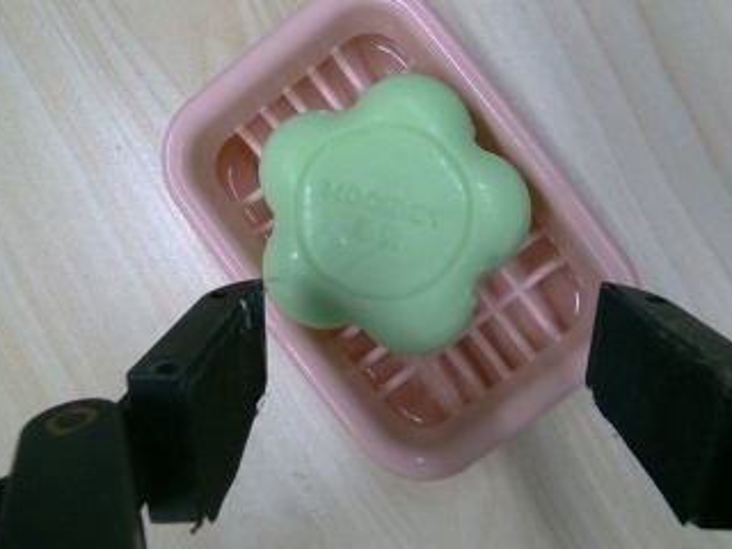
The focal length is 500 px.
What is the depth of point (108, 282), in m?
0.171
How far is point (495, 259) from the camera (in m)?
0.111
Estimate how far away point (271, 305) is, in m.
0.131
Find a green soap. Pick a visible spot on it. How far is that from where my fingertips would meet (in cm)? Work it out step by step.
Where the fingertips would meet: at (418, 303), depth ~ 11.2 cm
Green soap: at (392, 211), depth ~ 10.8 cm
Ahead = object depth - fingertip depth = 10.8 - 11.2 = -0.4 cm
Right of the fingertips ~ -0.6 cm
Down from the fingertips ~ -2.0 cm
Distance = sqrt(ahead**2 + right**2 + down**2) = sqrt((-0.4)**2 + (-0.6)**2 + (-2.0)**2) = 2.1 cm
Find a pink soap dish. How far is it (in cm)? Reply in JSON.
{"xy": [239, 126], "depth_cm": 13.8}
